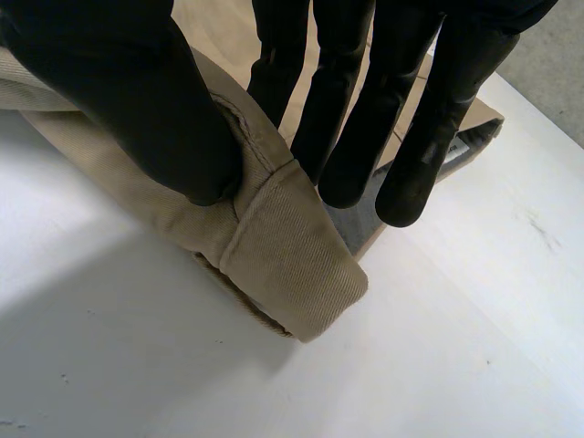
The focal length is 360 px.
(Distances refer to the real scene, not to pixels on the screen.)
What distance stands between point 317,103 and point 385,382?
12.8 cm

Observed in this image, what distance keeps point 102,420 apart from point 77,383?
0.014m

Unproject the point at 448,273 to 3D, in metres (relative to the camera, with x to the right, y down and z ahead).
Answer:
(0.103, 0.037, 0.232)

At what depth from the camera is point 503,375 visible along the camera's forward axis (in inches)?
7.96

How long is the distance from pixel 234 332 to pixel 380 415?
74mm

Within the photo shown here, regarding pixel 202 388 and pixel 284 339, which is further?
pixel 284 339

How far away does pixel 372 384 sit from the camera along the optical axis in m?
0.161

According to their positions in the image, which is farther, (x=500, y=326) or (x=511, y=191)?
(x=511, y=191)

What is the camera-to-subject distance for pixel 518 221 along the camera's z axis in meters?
0.320

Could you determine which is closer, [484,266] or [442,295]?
[442,295]

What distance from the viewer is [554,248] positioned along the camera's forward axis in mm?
323

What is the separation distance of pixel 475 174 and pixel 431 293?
0.567ft

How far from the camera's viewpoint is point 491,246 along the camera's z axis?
274 millimetres

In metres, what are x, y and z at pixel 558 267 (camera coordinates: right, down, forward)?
(0.231, 0.044, 0.305)

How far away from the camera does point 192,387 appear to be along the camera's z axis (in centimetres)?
12.8

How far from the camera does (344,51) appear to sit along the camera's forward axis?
4.95 inches

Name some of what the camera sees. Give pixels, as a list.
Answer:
- folded waistband (284, 247)

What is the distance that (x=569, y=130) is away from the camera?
0.596 metres
